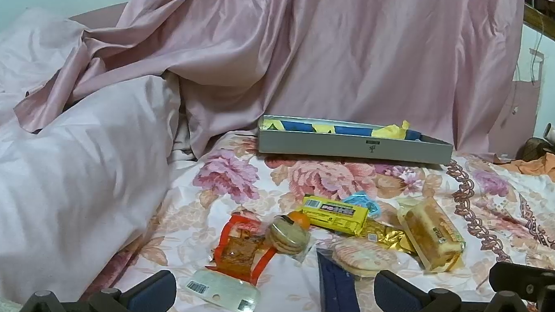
> how big is the yellow packet at pixel (334, 215) lengthwise
1: 62 millimetres
2: 97 millimetres
3: 39 millimetres
4: 25 millimetres
2
> Which of these is closer to the viewer: the yellow packet at pixel (334, 215) or the round pale pastry at pixel (361, 258)?
1: the round pale pastry
2: the yellow packet
1
